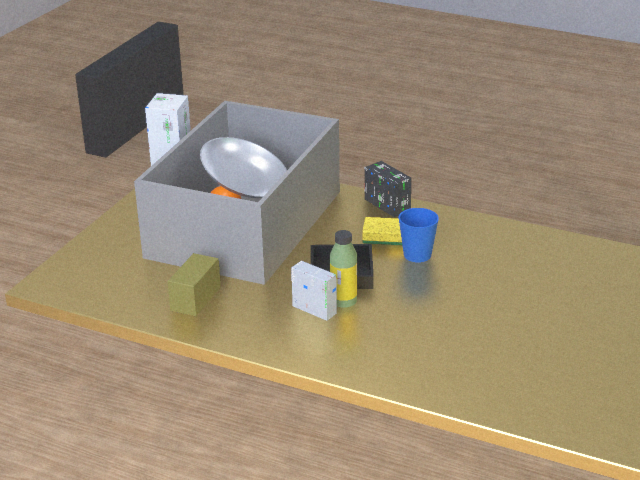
Q1. Determine whether the bottle near x=344, y=269 is positioned at a distance of less than 1.2m from the camera. Reply YES or NO.
A1. NO

Q2. Work out how far the sponge near x=381, y=231 is from the camera's viewpoint. Report lengths in m. Number only.
A2. 2.37

Q3. Could you check if the spot at x=252, y=251 is closer to the camera than 3m? Reply YES or NO.
A3. YES

Q4. How much distance separates the camera from the cup near x=418, y=233 in m? Number only.
A4. 2.28

Q5. Quick one: depth of the spot at x=237, y=263 in m? Number only.
A5. 2.27

